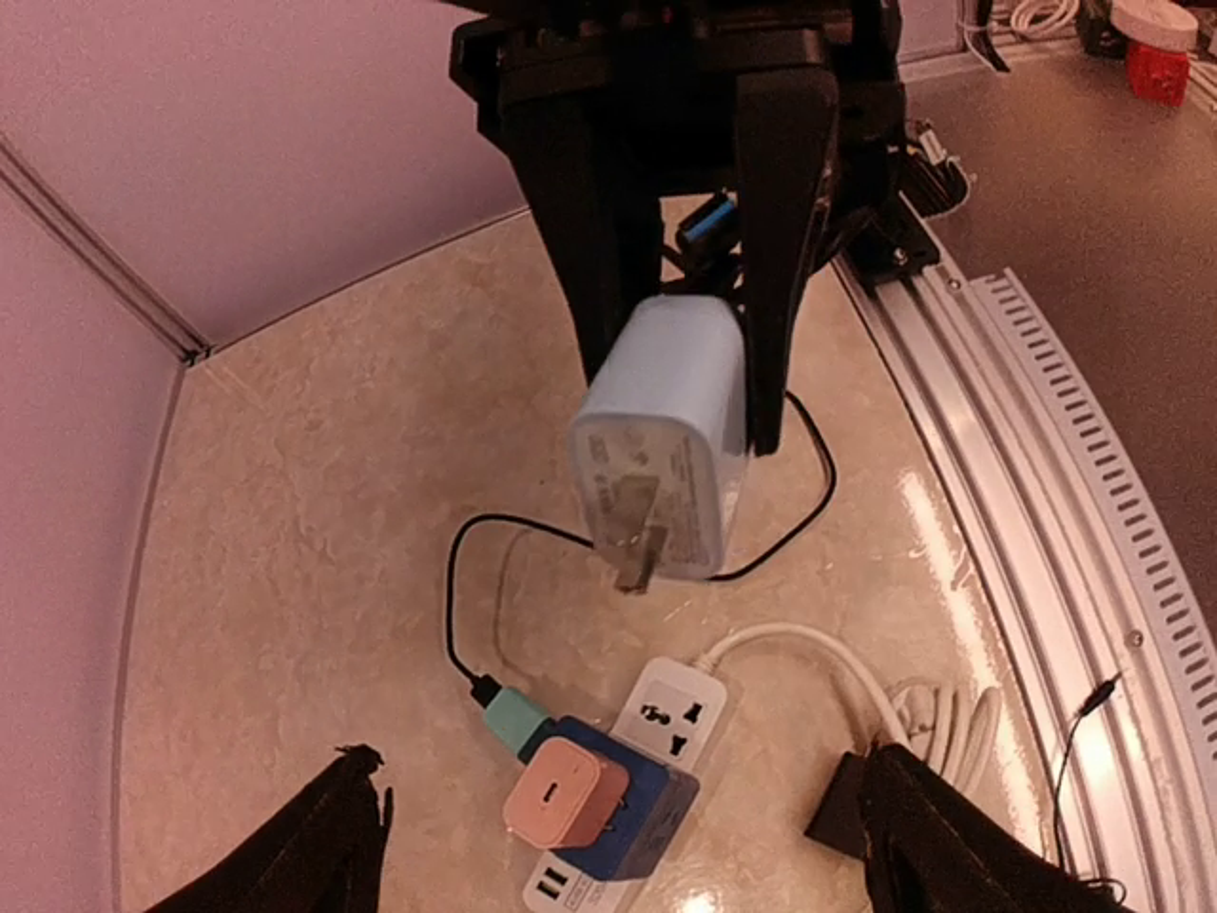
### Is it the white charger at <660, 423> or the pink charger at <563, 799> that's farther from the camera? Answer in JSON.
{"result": "pink charger"}

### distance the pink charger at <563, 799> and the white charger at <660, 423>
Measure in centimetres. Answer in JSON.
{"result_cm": 17.9}

